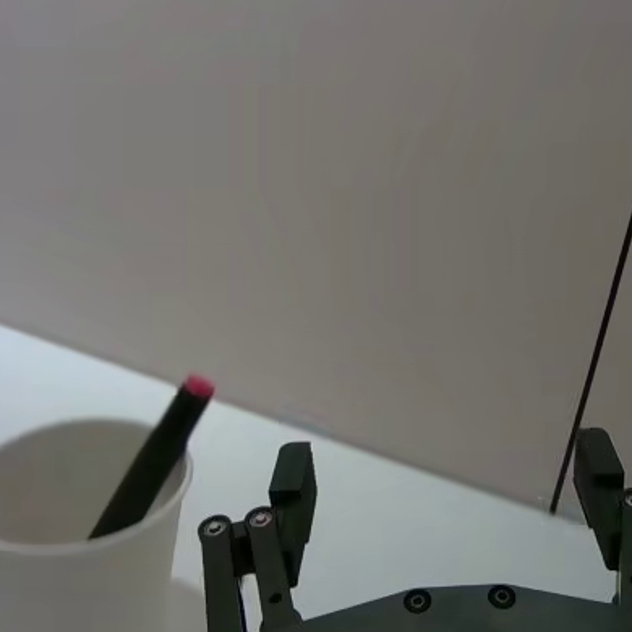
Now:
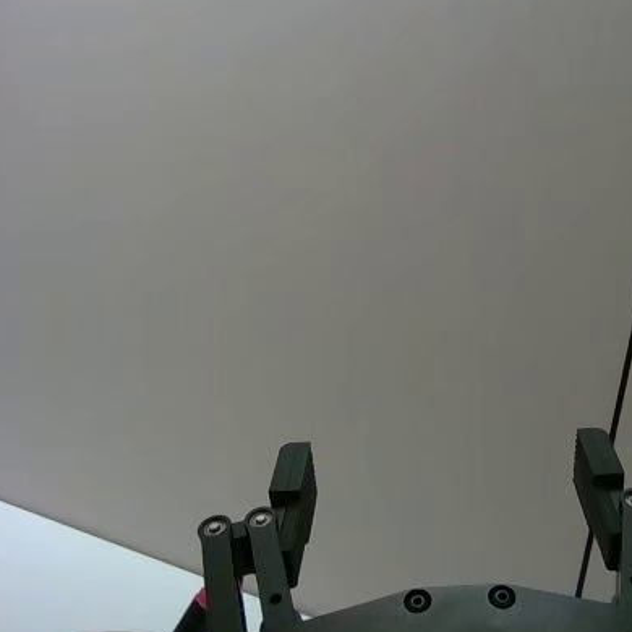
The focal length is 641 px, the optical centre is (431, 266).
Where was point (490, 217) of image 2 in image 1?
[509, 7]
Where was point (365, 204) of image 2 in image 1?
out of view
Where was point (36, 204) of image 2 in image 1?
[13, 13]
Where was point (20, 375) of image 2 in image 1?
[19, 202]
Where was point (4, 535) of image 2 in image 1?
[18, 357]
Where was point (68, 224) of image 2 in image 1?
[50, 35]
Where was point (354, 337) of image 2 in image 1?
[359, 151]
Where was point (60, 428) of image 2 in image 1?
[65, 257]
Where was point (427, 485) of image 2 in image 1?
[436, 306]
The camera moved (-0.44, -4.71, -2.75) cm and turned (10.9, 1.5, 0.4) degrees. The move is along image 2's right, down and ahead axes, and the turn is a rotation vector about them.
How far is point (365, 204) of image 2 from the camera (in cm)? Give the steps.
Match in image 1: out of view, so can't triangulate
Depth ≈ 45.3 cm
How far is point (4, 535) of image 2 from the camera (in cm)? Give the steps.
Match in image 1: (18, 357)
Lens distortion: too large to triangulate
Depth ≈ 52.8 cm
